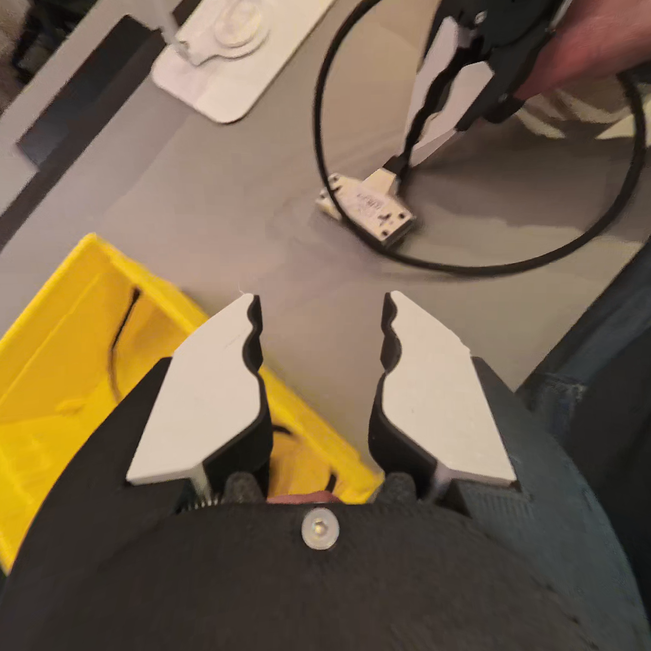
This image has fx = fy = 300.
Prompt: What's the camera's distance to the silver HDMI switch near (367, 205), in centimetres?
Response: about 28.4cm

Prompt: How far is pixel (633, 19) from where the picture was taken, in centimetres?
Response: about 17.4cm

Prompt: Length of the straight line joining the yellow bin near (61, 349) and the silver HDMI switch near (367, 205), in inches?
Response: about 12.5in

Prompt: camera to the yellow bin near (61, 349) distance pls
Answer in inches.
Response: about 11.0in

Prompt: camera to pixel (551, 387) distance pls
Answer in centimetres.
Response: about 27.5cm

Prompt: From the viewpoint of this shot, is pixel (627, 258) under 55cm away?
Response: yes

